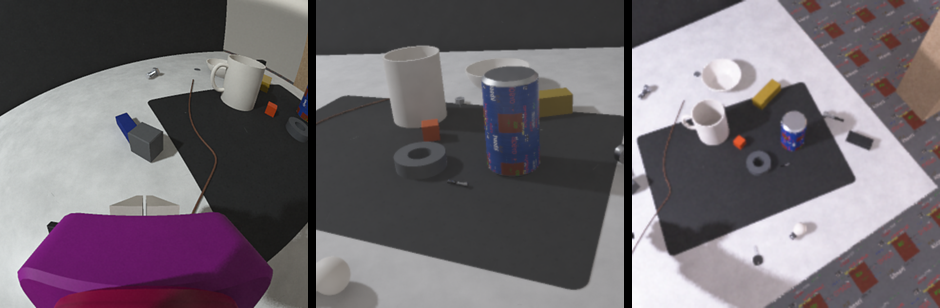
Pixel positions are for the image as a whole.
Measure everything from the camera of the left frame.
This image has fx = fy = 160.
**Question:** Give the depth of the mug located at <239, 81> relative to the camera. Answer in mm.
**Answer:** That's 288 mm.

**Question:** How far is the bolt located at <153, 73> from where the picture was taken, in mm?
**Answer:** About 444 mm.

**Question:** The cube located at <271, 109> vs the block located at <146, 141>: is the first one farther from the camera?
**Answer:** yes

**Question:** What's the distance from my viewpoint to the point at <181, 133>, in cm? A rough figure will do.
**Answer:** It's about 28 cm away.

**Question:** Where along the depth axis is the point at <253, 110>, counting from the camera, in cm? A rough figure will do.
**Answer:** 33 cm from the camera.

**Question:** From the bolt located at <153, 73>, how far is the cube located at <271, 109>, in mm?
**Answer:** I get 339 mm.

